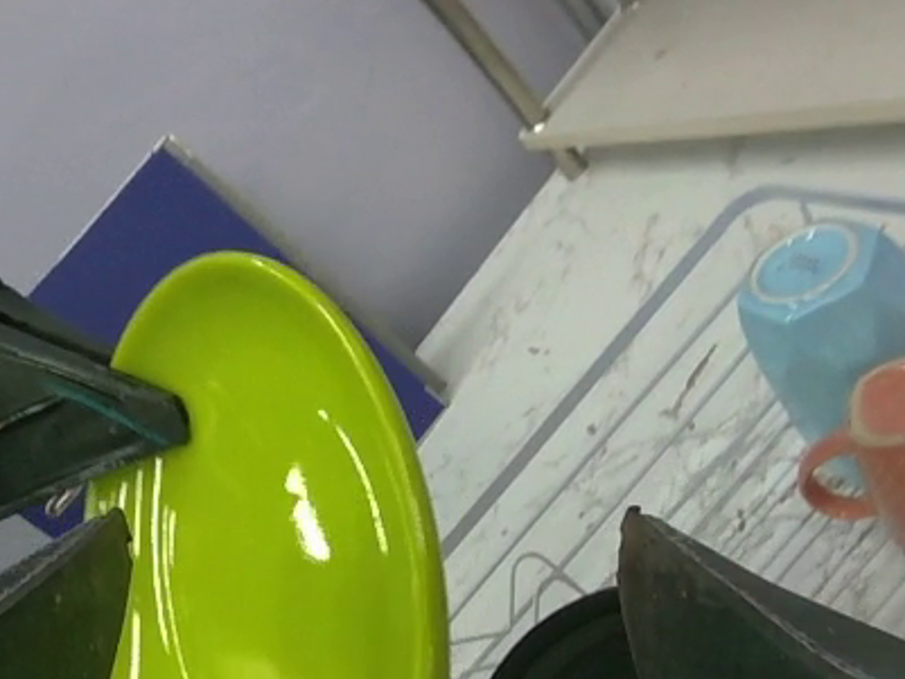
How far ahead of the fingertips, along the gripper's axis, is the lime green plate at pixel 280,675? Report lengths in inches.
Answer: 0.3 inches
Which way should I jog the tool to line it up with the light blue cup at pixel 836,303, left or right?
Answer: right
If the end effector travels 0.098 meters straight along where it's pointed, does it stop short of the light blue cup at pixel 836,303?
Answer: yes
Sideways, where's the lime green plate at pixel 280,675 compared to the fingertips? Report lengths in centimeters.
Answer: left: 2.2 centimeters
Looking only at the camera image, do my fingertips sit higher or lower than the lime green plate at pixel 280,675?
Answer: higher
